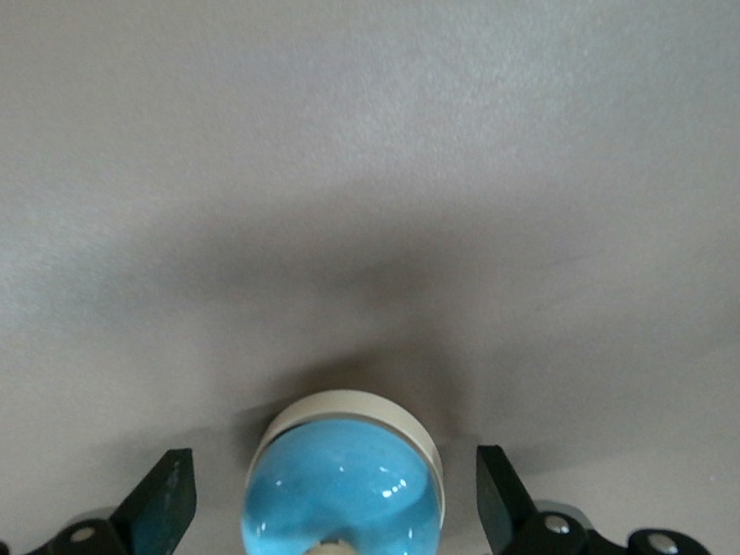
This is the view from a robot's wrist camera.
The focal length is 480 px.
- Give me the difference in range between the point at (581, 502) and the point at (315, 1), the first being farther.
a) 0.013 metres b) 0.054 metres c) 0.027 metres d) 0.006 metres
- c
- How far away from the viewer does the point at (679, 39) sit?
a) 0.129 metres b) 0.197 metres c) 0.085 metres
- a
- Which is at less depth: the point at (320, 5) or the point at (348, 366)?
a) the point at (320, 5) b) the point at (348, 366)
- a
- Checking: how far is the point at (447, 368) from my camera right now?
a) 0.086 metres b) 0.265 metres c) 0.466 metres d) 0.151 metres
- d
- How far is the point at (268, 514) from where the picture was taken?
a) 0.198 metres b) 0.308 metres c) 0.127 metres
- c
